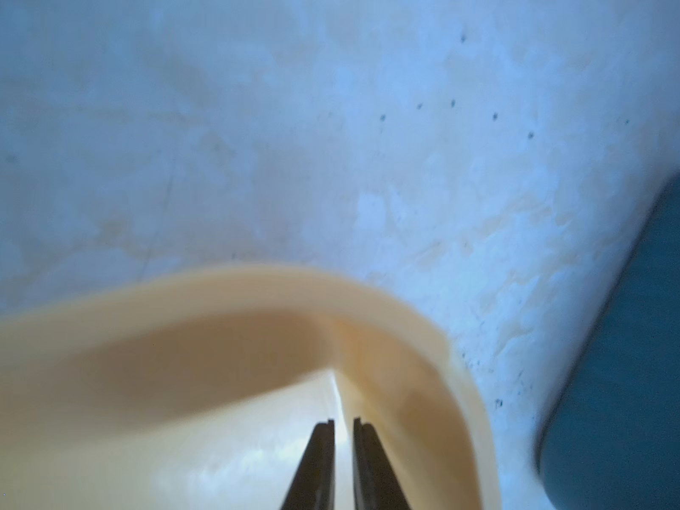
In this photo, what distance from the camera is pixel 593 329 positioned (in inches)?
6.49

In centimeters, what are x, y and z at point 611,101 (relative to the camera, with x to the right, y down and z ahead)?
(13.5, -7.1, 14.8)

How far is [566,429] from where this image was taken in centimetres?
15.5

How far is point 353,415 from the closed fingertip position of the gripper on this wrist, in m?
0.03

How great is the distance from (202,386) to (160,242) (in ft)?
0.15

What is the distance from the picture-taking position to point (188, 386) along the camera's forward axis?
0.301ft

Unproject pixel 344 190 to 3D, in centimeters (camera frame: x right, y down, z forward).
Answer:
(0.2, -2.1, 10.4)

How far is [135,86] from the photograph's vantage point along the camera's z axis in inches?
3.13

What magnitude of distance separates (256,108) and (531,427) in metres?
0.20

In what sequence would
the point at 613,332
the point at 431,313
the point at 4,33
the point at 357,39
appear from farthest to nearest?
the point at 613,332
the point at 431,313
the point at 357,39
the point at 4,33

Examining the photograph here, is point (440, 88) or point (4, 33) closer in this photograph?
point (4, 33)

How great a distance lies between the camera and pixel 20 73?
71mm

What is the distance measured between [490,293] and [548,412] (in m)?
0.08

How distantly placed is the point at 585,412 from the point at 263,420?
0.558ft

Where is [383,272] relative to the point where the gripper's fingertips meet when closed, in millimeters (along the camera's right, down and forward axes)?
(19, -48, 20)

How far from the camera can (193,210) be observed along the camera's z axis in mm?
88

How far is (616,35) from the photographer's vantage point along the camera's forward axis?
14.4 cm

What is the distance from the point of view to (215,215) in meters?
0.09

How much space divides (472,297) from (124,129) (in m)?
0.14

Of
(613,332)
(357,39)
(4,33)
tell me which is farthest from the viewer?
(613,332)

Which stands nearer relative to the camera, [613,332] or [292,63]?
[292,63]

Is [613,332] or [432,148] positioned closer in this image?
[432,148]

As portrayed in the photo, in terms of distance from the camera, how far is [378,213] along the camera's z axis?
110mm

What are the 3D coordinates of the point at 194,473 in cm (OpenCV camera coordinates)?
(-5.1, 7.1, 9.4)

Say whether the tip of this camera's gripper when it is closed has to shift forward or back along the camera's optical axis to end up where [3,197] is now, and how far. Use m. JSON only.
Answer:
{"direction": "back", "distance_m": 0.021}

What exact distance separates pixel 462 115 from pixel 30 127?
0.452ft

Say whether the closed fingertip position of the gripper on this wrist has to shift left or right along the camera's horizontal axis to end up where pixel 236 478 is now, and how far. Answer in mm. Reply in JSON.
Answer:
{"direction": "left", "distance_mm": 36}
